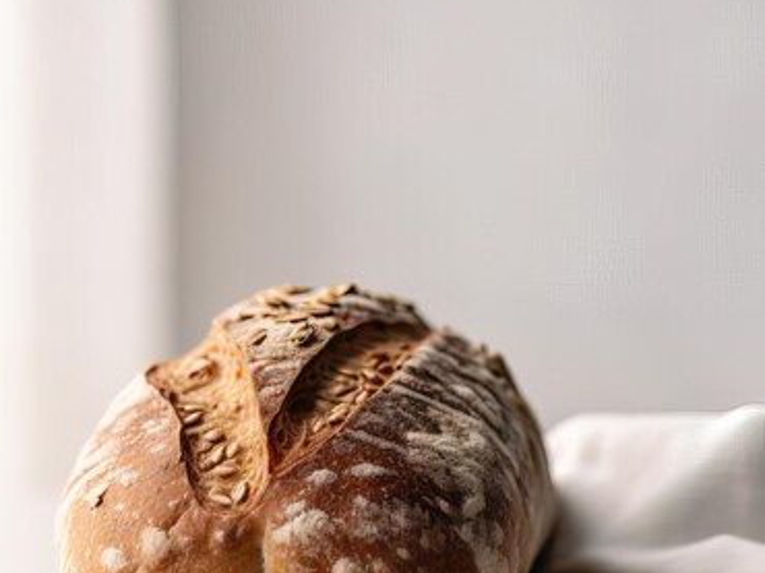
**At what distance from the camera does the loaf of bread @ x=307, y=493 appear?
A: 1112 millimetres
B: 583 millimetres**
A: 1112 millimetres

